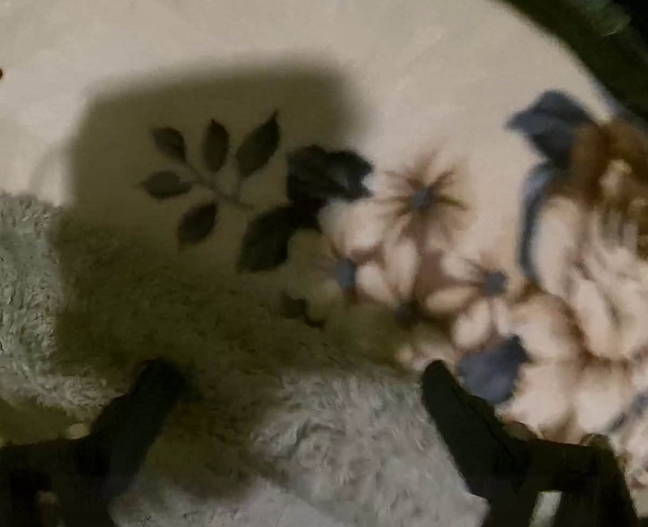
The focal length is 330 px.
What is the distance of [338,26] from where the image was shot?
94 millimetres

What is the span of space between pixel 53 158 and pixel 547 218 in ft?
0.688

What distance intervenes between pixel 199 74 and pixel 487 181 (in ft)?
0.365

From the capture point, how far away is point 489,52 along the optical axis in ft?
0.317

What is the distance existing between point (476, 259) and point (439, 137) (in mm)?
47

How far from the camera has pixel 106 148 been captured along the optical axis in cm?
10.5

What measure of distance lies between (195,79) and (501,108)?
0.113 m

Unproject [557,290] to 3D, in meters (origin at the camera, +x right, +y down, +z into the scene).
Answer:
(0.105, 0.011, 0.121)

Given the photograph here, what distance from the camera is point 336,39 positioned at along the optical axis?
0.314 ft

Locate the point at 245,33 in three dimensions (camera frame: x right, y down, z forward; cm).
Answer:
(-2.6, -8.1, 9.4)

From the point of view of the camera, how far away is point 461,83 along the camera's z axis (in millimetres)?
100

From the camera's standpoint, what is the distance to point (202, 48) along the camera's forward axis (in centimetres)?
9.5

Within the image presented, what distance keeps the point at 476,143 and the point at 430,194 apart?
2.7 centimetres

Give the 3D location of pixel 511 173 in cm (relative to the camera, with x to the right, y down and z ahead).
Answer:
(7.3, -3.5, 11.1)

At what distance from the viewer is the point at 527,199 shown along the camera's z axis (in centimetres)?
11.2

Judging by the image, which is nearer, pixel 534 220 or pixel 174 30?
pixel 174 30

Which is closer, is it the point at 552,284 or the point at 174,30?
the point at 174,30

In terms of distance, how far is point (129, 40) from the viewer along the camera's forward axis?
91mm

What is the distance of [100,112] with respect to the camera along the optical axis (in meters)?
0.099

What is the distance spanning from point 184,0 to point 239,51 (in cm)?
3.5
